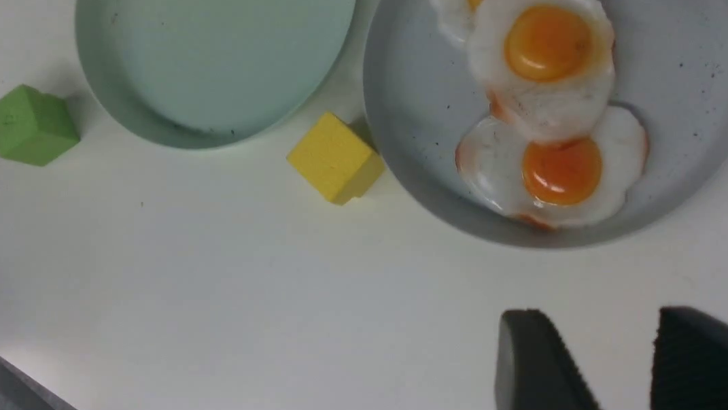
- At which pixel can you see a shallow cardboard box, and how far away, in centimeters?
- Shallow cardboard box not found.
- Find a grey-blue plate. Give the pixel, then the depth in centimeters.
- (687, 54), 30 centimetres
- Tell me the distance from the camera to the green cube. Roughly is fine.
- Approximately 37 centimetres.
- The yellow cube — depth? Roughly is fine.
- Approximately 32 centimetres.
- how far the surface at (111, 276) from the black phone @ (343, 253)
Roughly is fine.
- No black phone in view.
